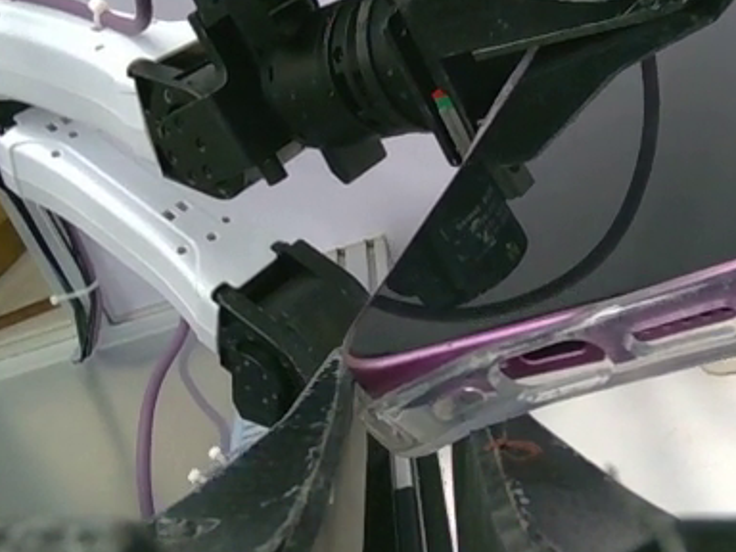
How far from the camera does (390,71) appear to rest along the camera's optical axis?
0.941 ft

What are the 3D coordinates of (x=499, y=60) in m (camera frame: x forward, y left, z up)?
(0.224, -0.036, 0.059)

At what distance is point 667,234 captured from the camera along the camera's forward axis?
9.6 cm

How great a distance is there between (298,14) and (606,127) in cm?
19.6

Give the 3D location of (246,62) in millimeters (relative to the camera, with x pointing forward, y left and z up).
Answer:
(344, 50, 88)

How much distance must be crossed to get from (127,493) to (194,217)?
0.230m

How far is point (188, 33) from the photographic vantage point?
15.38 inches

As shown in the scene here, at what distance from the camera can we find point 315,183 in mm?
808

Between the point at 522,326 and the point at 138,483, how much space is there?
54.4 centimetres

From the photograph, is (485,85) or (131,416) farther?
(131,416)

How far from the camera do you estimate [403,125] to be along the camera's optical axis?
301mm

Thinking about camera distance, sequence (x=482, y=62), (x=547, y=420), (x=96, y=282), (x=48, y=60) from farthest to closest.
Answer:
(x=96, y=282)
(x=547, y=420)
(x=48, y=60)
(x=482, y=62)

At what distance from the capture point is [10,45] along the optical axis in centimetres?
45.1

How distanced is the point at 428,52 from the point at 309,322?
0.806ft

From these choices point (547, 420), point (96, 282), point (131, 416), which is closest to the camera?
point (547, 420)

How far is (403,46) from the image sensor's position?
277 mm

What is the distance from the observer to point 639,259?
0.312 feet

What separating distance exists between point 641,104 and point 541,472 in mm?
90

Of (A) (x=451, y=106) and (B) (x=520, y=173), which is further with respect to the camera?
(A) (x=451, y=106)

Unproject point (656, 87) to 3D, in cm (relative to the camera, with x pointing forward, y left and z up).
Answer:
(15.7, -5.6, 3.7)

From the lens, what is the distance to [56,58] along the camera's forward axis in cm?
43.2

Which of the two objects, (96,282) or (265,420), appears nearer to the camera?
(265,420)

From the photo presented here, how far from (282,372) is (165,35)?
18.3 cm
